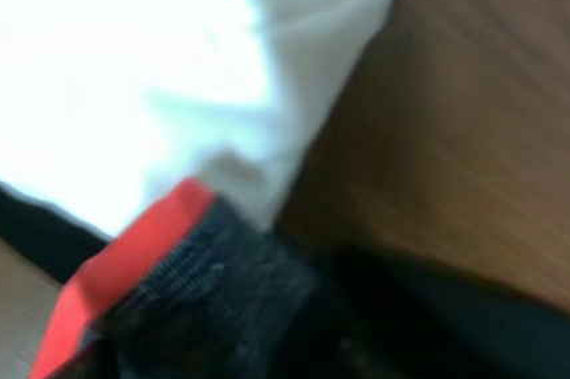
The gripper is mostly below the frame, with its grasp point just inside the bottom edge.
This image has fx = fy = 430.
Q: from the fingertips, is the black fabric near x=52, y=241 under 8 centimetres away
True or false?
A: false
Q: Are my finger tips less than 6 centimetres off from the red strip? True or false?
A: true
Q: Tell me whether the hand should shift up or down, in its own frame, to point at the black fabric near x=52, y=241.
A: down
